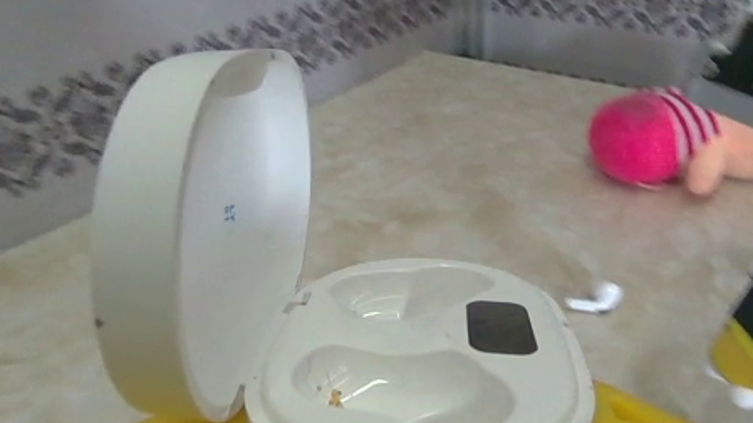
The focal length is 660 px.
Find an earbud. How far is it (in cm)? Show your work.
Pixel: (594, 301)
Endpoints: (573, 311), (621, 289)
Apparent size = sqrt((621 - 573)^2 + (311 - 289)^2) = 53 px
Real size: about 3.1 cm
Distance from the camera = focal length * real size / apparent size = 660 * 3.1 / 53 = 38.6 cm
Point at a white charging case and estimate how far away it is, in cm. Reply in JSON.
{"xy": [423, 388], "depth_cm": 7.4}
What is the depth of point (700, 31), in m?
0.723
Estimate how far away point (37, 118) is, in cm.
46.7
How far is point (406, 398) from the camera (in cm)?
7.3
